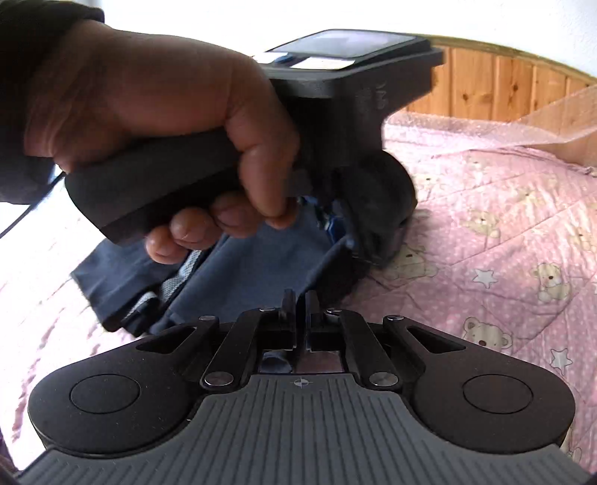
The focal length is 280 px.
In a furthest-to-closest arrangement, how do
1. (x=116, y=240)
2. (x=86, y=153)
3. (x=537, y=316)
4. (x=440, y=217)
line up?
(x=440, y=217) > (x=537, y=316) > (x=116, y=240) > (x=86, y=153)

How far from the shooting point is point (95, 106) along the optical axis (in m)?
0.065

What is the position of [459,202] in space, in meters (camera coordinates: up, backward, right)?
(0.054, -0.346, 0.218)

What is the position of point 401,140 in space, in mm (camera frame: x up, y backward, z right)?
(191, -489, 186)

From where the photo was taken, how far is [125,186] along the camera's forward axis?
0.087 metres

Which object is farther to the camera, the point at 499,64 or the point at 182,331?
the point at 499,64

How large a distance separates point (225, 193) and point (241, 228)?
1.7 centimetres

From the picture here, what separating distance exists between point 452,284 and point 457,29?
46.0 cm

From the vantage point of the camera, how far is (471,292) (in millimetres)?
236

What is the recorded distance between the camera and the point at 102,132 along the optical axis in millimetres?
73

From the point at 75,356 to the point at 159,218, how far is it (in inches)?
11.55

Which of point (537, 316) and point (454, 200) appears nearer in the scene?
point (537, 316)

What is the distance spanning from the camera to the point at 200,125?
88 millimetres

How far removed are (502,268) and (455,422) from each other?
0.914 ft

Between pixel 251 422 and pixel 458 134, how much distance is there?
0.560 m

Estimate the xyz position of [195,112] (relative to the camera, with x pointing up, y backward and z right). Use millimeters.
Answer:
(43, -82, -36)

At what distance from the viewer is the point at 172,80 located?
7.1 centimetres

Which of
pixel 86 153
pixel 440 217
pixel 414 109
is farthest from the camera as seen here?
pixel 414 109

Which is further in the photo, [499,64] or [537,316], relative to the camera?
[499,64]

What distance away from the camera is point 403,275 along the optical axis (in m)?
0.269

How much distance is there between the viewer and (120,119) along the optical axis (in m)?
0.073

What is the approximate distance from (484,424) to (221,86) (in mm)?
117

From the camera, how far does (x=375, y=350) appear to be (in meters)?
0.071
